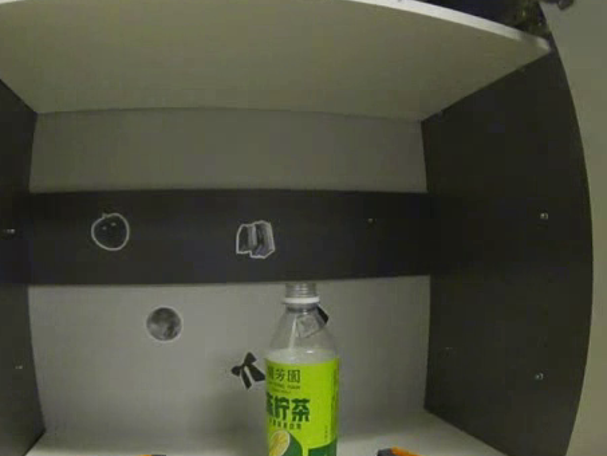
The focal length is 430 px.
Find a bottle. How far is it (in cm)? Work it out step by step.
Pixel: (302, 360)
Opposite edges: (265, 390), (338, 390)
Span in the image = 338 - 265 = 73 px
True span: about 5.8 cm
Depth = focal length * true span / span in the image = 430 * 5.8 / 73 = 34.2 cm
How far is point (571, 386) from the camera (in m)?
0.273
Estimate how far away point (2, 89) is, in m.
0.333
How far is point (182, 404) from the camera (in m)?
0.463
